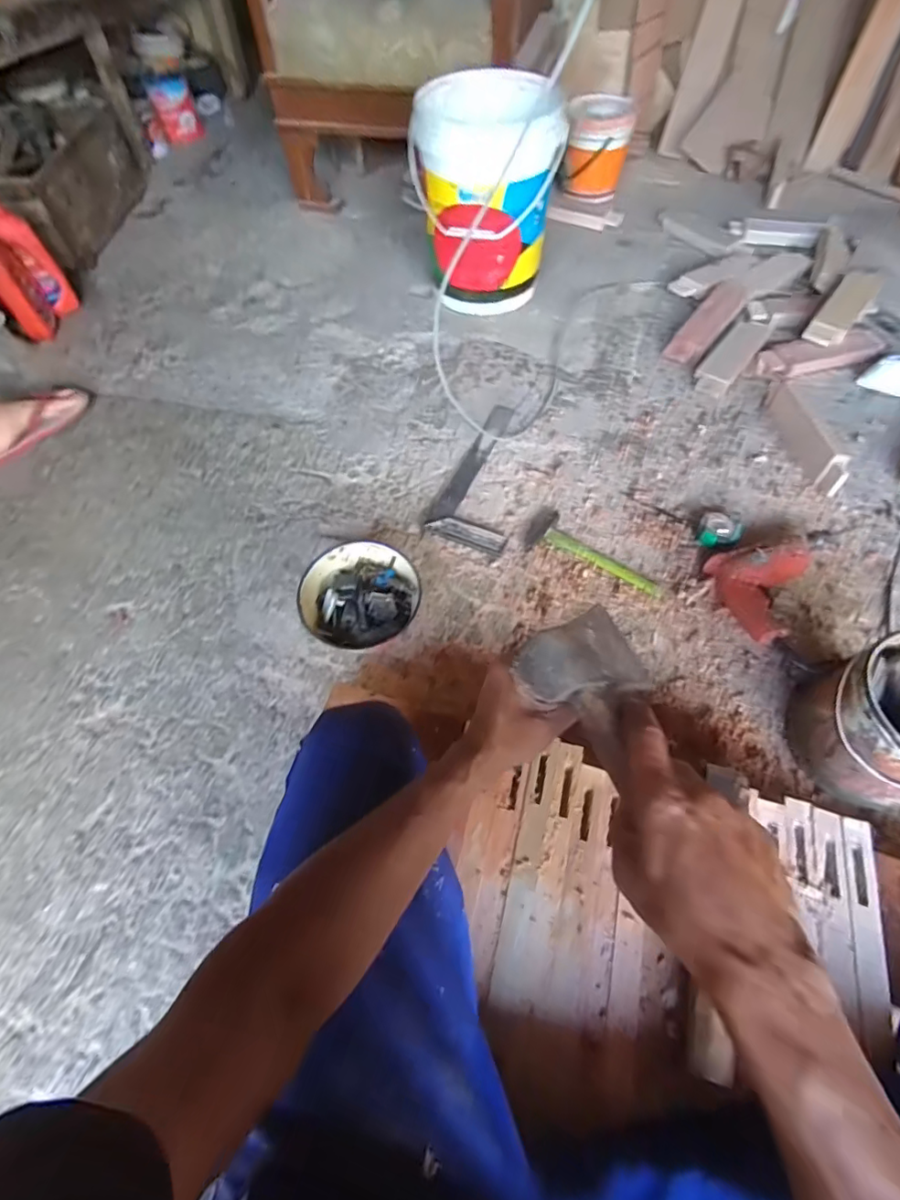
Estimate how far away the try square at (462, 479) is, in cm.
100.6
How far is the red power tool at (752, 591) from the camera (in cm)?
81.9
